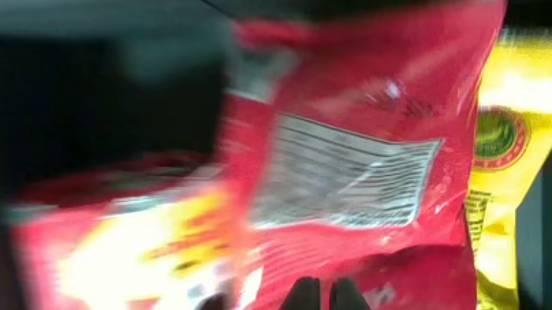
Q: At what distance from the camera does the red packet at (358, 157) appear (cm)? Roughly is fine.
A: 12 centimetres
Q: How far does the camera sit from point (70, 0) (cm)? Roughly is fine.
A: 13 centimetres
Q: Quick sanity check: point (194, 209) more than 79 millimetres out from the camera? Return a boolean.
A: true
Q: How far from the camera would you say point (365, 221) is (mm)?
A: 126 millimetres
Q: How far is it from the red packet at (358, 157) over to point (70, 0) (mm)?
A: 93 millimetres
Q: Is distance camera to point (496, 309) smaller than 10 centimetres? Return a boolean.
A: false
